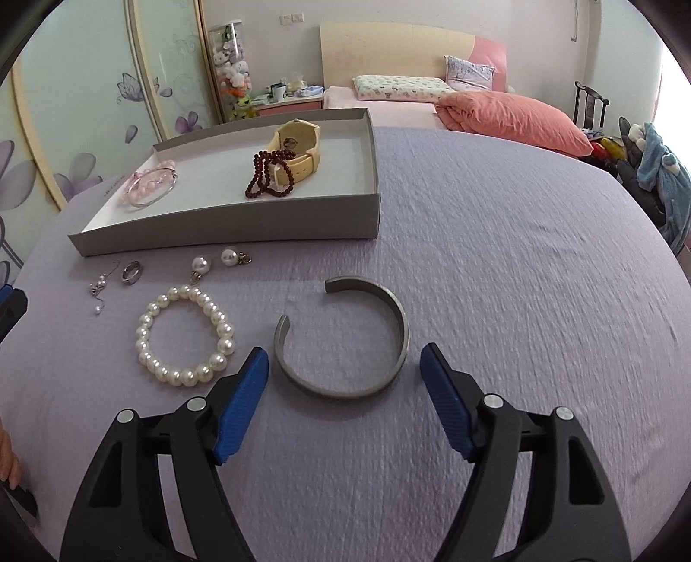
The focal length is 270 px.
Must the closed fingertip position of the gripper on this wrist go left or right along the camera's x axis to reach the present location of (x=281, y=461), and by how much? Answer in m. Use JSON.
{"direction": "left", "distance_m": 0.028}

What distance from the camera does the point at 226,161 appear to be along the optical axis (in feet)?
0.87

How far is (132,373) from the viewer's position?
11.4 centimetres

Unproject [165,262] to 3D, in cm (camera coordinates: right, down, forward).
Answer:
(-13.7, -1.4, 16.9)

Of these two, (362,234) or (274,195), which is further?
(274,195)

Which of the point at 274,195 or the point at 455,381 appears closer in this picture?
the point at 455,381

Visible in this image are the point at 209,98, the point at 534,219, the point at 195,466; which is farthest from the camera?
the point at 209,98

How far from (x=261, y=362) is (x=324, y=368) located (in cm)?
3.0

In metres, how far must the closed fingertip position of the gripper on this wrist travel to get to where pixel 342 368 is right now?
0.01

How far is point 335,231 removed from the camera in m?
0.16

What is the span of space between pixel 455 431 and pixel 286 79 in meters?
2.20

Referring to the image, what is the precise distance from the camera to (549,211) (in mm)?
191

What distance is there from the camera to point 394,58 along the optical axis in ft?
4.56

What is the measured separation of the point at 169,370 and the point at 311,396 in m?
0.08

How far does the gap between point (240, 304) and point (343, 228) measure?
0.08 metres

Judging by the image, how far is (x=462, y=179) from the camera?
8.60 inches

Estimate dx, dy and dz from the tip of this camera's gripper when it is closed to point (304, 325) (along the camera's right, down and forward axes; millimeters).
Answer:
(-22, -14, 5)

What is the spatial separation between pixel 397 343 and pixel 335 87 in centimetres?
198.4

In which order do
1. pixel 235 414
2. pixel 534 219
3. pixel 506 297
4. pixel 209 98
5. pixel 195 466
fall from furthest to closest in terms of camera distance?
pixel 209 98 → pixel 534 219 → pixel 506 297 → pixel 235 414 → pixel 195 466

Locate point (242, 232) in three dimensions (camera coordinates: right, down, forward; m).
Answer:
(-0.067, -0.031, 0.163)

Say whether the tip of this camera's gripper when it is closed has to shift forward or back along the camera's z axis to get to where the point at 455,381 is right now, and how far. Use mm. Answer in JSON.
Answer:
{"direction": "back", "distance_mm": 47}

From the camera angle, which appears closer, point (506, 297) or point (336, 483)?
point (336, 483)

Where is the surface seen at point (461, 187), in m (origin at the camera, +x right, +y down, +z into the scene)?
(0.102, -0.082, 0.209)

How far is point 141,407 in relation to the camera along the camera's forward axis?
4.01 inches

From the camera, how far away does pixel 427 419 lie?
0.10 metres

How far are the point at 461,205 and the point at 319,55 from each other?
2012 millimetres

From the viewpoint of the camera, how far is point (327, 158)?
0.24 meters
